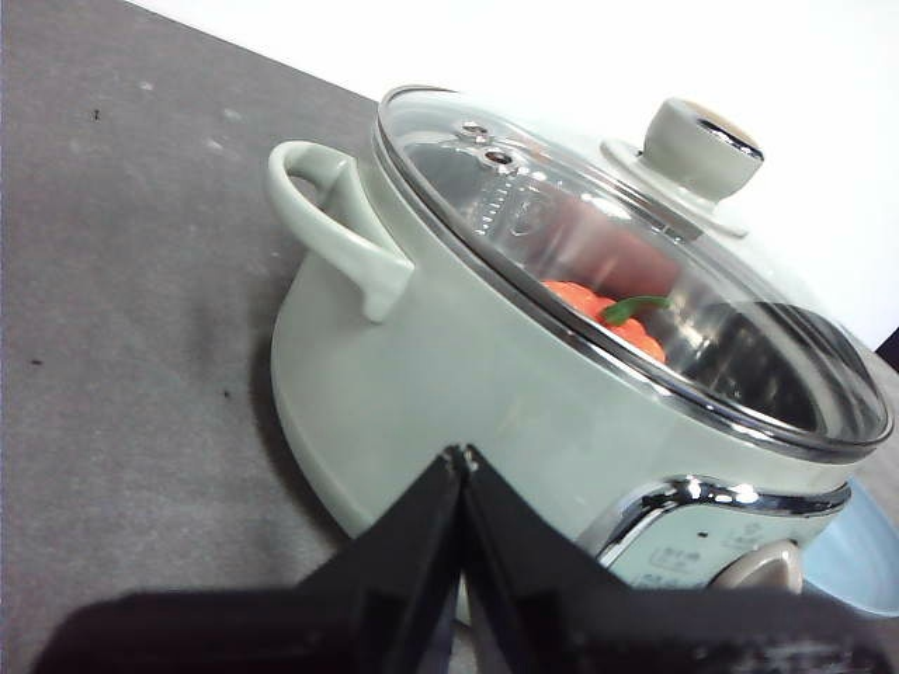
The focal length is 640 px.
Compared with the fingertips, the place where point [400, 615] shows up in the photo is lower.
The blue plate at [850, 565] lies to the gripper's right.
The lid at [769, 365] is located 0.244 metres from the end effector's fingertips.
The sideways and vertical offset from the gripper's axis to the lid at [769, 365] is 0.155 metres right and 0.054 metres down.
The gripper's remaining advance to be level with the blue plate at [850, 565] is 0.231 metres.
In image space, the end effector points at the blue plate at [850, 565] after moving down.
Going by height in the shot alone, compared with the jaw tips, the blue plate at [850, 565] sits lower.
